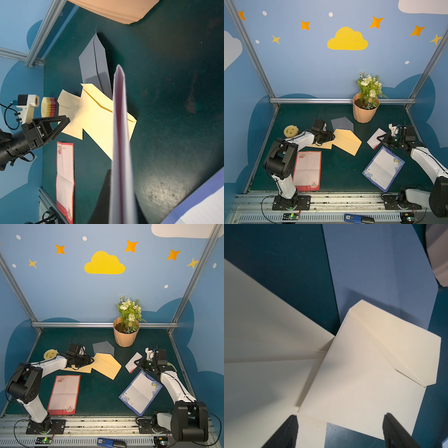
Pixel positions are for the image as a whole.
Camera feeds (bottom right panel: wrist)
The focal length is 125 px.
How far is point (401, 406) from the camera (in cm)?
19.8
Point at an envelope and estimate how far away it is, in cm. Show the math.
Position in the image: (367, 375)
Edges: (351, 429), (403, 320)
Span in pixels = √((403 - 351)² + (429 - 320)²) = 121 px
True span ≈ 13.9 cm
Depth = focal length · true span / span in pixels = 125 · 13.9 / 121 = 14.4 cm
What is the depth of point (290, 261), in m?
0.113
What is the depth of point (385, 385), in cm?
17.6
